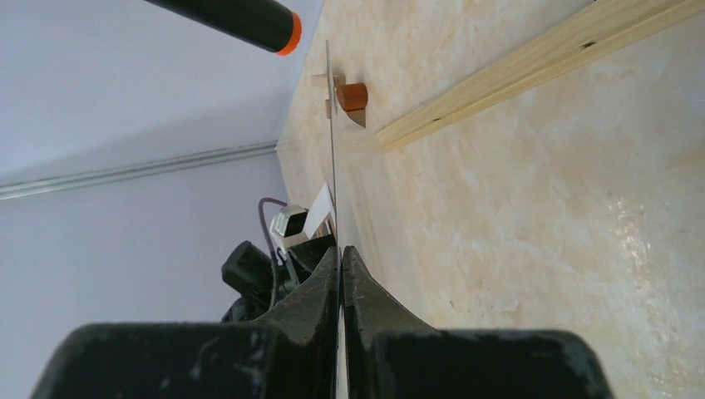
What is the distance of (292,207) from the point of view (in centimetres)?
56.0

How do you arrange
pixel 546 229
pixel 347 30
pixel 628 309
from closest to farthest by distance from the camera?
pixel 628 309 → pixel 546 229 → pixel 347 30

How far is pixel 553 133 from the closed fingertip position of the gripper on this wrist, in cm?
14.5

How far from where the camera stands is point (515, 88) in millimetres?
219

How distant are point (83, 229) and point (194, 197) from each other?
283 millimetres

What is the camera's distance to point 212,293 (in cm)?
100.0

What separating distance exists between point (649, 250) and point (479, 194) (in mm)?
119

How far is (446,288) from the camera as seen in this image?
352 mm

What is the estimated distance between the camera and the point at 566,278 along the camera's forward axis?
218 mm

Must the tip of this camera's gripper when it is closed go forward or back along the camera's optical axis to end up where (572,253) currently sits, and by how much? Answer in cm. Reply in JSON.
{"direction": "forward", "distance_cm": 6.2}

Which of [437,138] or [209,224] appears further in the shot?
[209,224]

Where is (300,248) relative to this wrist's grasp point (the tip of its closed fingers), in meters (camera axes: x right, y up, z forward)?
(-0.072, -0.048, 0.377)

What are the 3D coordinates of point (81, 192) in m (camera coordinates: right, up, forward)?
(-0.719, 0.025, 0.943)

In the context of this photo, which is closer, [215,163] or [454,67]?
[454,67]

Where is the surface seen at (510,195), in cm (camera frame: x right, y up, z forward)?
(10.9, 0.4, 24.8)

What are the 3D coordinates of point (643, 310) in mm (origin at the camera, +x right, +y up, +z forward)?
(147, -55, 179)

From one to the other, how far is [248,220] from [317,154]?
48.5 centimetres

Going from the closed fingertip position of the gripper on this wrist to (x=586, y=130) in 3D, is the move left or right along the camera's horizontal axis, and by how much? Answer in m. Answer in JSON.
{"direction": "right", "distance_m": 0.127}

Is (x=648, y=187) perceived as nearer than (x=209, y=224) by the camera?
Yes

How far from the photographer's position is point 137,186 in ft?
3.238

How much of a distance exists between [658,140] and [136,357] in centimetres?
20.4

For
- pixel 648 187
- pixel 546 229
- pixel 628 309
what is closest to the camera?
pixel 648 187

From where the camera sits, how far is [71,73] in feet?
1.741

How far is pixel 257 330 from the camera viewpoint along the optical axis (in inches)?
1.29

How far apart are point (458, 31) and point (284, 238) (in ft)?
1.235

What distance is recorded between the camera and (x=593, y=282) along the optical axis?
0.664 feet

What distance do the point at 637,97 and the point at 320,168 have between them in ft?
1.790
